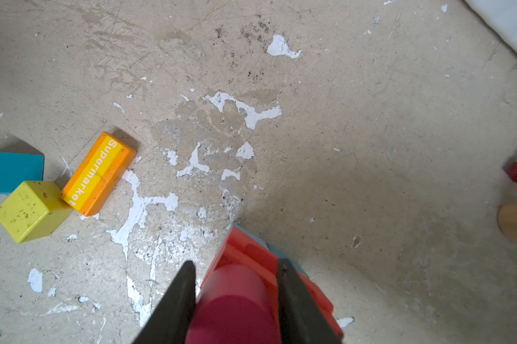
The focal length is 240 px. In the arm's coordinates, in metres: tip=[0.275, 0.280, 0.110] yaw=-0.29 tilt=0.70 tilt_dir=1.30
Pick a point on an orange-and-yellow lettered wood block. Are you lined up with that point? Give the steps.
Orange-and-yellow lettered wood block: pixel (106, 163)
Where the gripper would land if it went straight down: (233, 262)
Offset right in the image ≈ -0.103 m
Offset up in the image ≈ 0.054 m
Image right, in the arm's axes = (cos(yaw), sin(yaw)) = (cos(-0.29), sin(-0.29)) = (0.958, -0.286)
Image up, in the arm's axes = (-sin(yaw), cos(yaw)) = (0.286, 0.958)
Move = offset right × image right + offset up × image up = -0.103 × (0.958, -0.286) + 0.054 × (0.286, 0.958) = (-0.083, 0.081) m
New position = tip + move = (0.275, 0.280) + (-0.083, 0.081) = (0.192, 0.361) m
Length of the move = √((-0.083)² + 0.081²) = 0.116 m
Lined up (within 0.02 m)? 0.116 ≥ 0.02, so no
